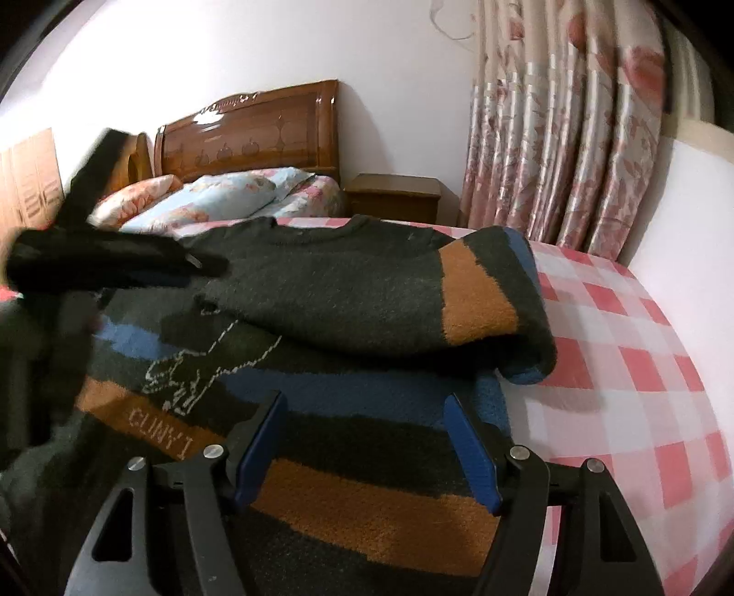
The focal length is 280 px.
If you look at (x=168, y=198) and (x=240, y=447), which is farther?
(x=168, y=198)

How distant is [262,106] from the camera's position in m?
1.239

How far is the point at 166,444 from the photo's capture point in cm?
12.9

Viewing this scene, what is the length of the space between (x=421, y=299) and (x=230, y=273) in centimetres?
18.8

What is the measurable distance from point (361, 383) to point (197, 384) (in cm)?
11.2

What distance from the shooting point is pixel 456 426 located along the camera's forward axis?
9.7cm

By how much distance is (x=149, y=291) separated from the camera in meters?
0.250

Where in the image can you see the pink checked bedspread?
(642, 366)

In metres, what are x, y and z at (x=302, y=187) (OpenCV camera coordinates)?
(-0.308, -0.652, 1.257)

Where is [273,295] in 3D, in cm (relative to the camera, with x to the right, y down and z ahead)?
(-7.1, -2.0, 21.0)

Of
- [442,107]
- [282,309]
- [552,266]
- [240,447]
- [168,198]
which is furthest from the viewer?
[442,107]

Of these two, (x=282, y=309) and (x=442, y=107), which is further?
(x=442, y=107)

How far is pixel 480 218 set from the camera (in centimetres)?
107.0

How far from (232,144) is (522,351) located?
191.3cm

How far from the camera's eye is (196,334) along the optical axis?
0.201m

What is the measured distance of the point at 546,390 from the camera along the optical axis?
164mm

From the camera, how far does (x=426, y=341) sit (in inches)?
6.25
